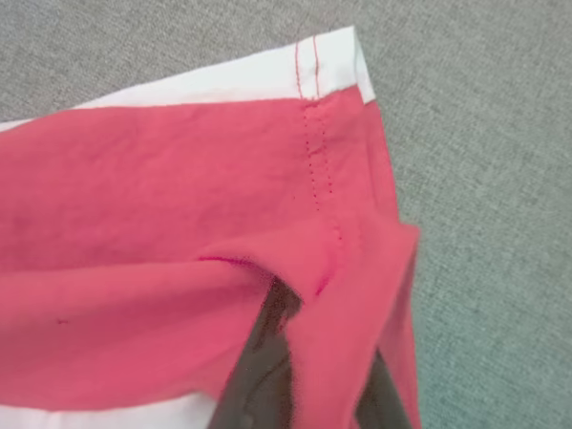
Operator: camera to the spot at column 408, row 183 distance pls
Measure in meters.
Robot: It's about 0.146 m away.
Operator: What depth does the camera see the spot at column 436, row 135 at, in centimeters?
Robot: About 14.8 cm from the camera.
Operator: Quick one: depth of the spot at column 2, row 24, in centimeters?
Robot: It's 15.0 cm away.
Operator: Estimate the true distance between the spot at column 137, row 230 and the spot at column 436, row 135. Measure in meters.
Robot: The distance is about 0.095 m.
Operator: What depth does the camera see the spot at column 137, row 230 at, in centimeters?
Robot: That's 13.5 cm.
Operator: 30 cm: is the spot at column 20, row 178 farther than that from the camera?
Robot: no
